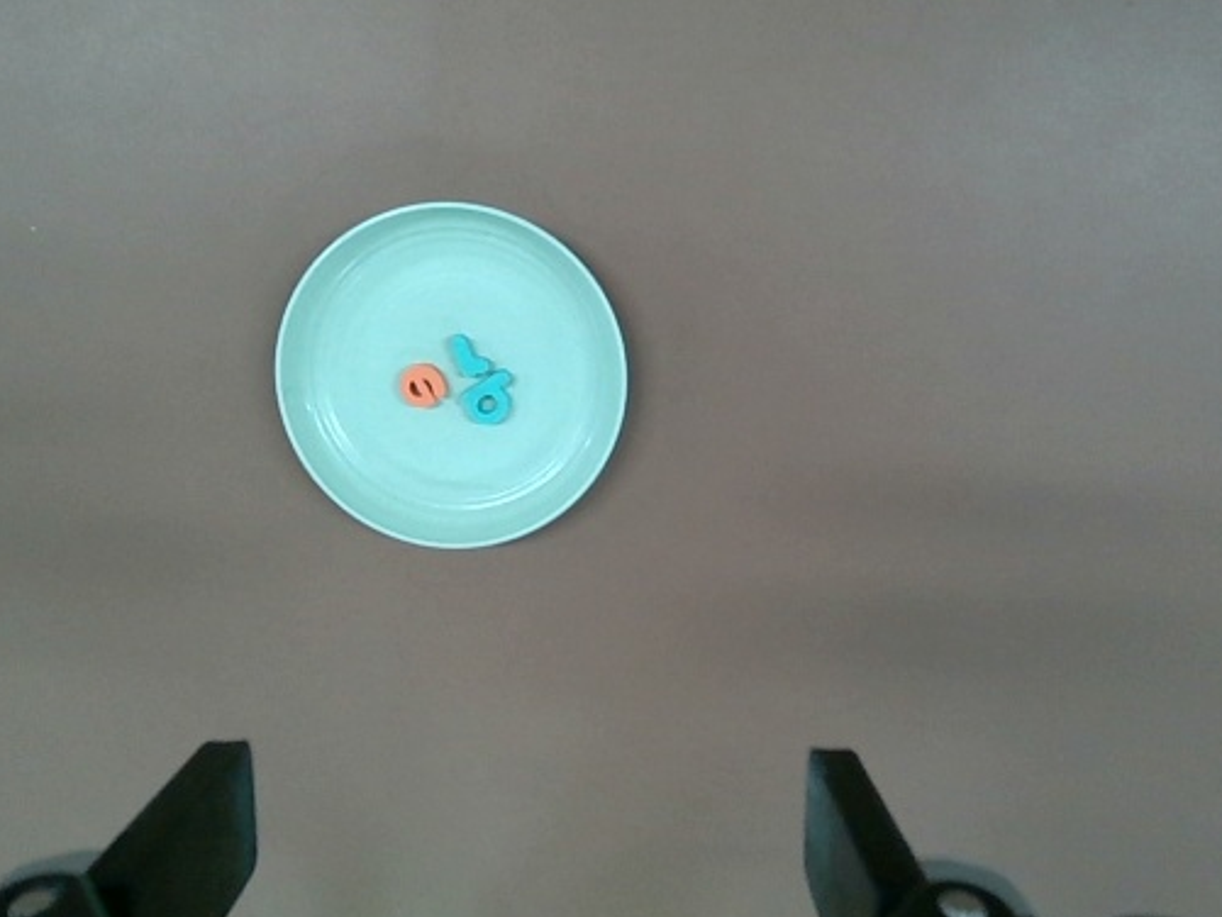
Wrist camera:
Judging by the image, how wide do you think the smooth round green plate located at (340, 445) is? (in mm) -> 199 mm
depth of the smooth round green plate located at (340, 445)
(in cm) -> 55.5 cm
